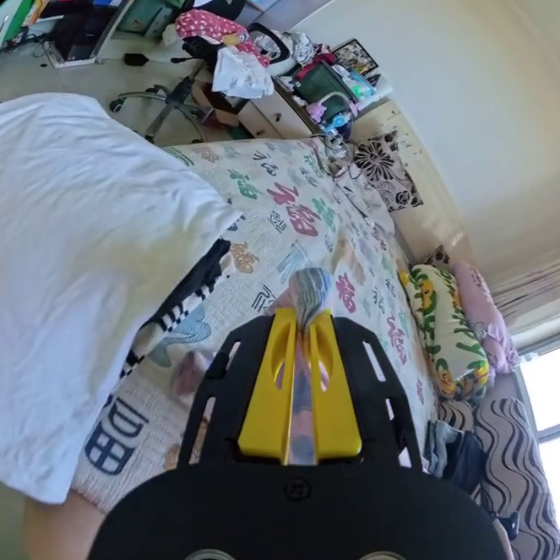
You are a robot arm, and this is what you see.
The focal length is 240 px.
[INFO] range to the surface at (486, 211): 1.81 meters
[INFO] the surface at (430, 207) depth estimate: 2.00 meters
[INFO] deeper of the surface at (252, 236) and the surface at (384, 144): The surface at (384, 144)
